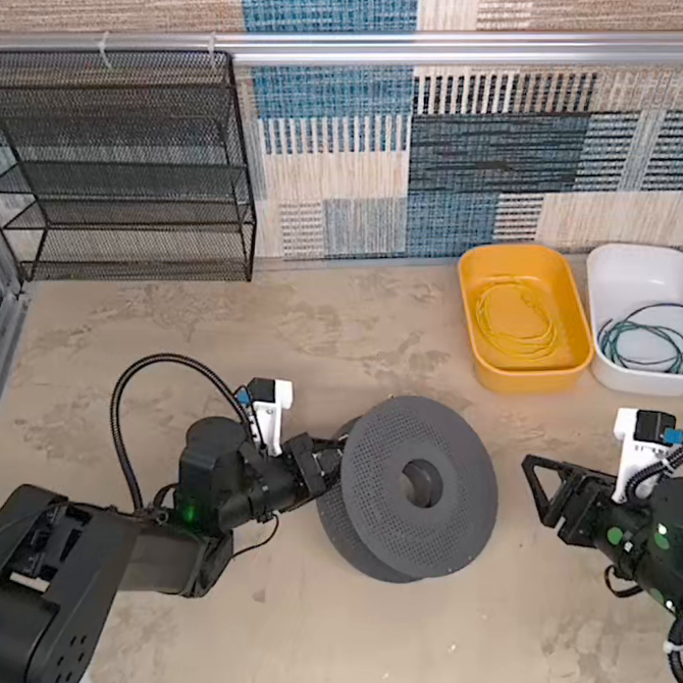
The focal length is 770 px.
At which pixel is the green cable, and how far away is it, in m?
(655, 337), 1.131 m
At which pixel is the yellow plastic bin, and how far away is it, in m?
(524, 320), 1.150 m
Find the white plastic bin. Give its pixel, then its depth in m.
(652, 309), 1.141 m
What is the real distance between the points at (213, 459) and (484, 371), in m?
0.431
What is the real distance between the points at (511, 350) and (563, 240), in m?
0.269
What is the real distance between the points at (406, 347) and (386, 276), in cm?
14.3
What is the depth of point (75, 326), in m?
1.159
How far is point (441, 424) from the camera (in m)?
0.896
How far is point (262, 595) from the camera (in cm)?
88.5
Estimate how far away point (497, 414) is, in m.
1.051
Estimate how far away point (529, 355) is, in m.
1.103
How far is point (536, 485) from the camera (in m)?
0.772
